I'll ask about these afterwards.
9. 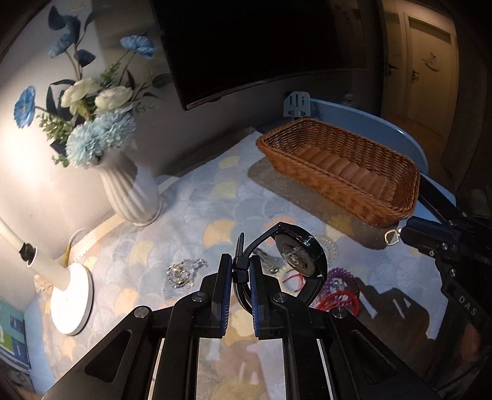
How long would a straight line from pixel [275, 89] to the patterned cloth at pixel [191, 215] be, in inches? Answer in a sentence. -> The actual distance between pixel [275, 89] and the patterned cloth at pixel [191, 215] is close to 17 inches.
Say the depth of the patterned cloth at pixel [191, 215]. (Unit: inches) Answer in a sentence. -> The camera is separated from the patterned cloth at pixel [191, 215] by 13 inches.
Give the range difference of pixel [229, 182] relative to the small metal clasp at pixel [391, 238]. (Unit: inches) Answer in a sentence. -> From the camera, pixel [229, 182] is more distant than the small metal clasp at pixel [391, 238] by 6 inches.
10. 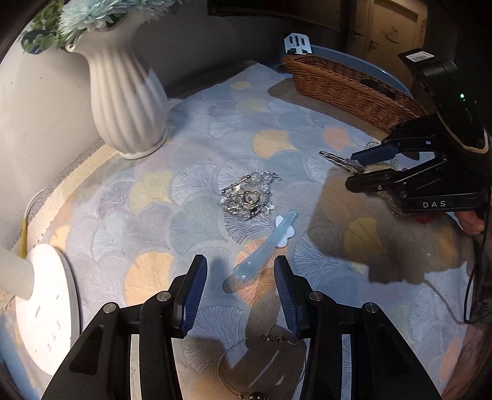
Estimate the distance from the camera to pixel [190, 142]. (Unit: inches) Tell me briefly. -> The picture puts pixel [190, 142] at a depth of 9 inches.
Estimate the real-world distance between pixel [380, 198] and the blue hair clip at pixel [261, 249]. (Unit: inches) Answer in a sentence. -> The 3D distance between pixel [380, 198] and the blue hair clip at pixel [261, 249] comes to 6 inches.
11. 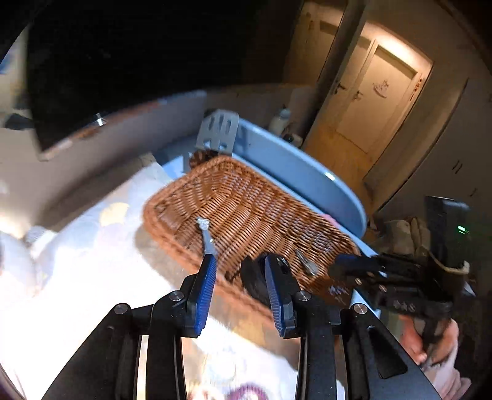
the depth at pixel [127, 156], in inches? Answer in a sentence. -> The distance between the camera and pixel [127, 156] comes out to 12 inches.
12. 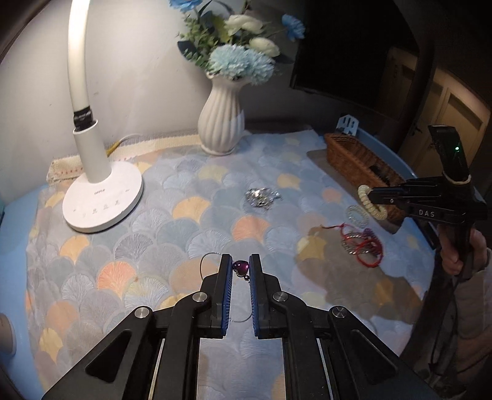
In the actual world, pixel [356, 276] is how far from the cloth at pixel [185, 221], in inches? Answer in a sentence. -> A string stretched from pixel [356, 276] to the cloth at pixel [185, 221] would measure 10 inches.
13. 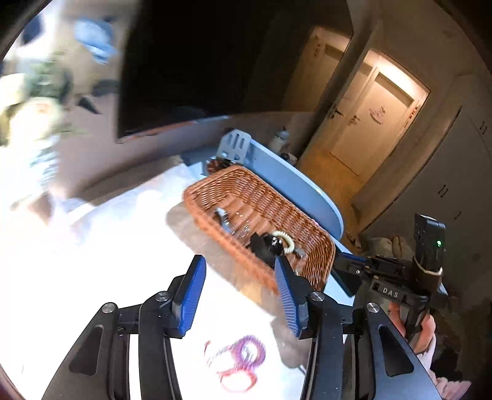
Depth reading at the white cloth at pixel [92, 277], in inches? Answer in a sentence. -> In this image, the depth of the white cloth at pixel [92, 277] is roughly 8 inches.
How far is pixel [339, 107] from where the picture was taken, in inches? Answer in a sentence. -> From where the picture was taken, pixel [339, 107] is about 51 inches away.
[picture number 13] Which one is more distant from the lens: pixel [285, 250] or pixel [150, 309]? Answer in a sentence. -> Between pixel [285, 250] and pixel [150, 309], the more distant from the lens is pixel [285, 250].
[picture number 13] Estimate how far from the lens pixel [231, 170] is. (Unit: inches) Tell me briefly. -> Measured from the camera, pixel [231, 170] is 16 inches away.
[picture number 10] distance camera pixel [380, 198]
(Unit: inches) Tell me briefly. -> Pixel [380, 198] lies at roughly 7 inches from the camera.
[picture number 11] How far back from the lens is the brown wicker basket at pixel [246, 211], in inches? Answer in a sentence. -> The z-distance from the camera to the brown wicker basket at pixel [246, 211] is 13 inches.
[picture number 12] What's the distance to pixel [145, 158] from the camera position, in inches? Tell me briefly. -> The camera is separated from pixel [145, 158] by 13 inches.
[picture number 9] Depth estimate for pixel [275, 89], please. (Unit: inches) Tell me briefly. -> Pixel [275, 89] sits 19 inches from the camera.
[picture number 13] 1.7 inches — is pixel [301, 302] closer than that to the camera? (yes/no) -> No
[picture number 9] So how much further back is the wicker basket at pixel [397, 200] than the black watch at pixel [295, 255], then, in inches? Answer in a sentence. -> The camera's distance to the wicker basket at pixel [397, 200] is greater than its distance to the black watch at pixel [295, 255] by 4 inches.
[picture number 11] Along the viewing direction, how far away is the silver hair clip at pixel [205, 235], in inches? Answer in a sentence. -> The silver hair clip at pixel [205, 235] appears at a camera distance of 10 inches.
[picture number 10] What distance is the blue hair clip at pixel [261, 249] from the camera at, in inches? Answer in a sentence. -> The distance between the lens and the blue hair clip at pixel [261, 249] is 6 inches.
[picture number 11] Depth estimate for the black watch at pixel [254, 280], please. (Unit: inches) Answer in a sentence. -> The estimated depth of the black watch at pixel [254, 280] from the camera is 7 inches.
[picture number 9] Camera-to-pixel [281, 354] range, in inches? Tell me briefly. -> Pixel [281, 354] lies at roughly 6 inches from the camera.
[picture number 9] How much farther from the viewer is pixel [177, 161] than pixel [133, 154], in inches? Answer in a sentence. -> Subtracting the depth of pixel [133, 154] from that of pixel [177, 161] gives 3 inches.
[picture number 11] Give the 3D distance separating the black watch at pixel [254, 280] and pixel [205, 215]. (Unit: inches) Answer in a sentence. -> The Euclidean distance from the black watch at pixel [254, 280] to pixel [205, 215] measures 6 inches.
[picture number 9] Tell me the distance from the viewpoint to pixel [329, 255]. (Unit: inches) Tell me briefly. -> Pixel [329, 255] has a depth from the camera of 9 inches.
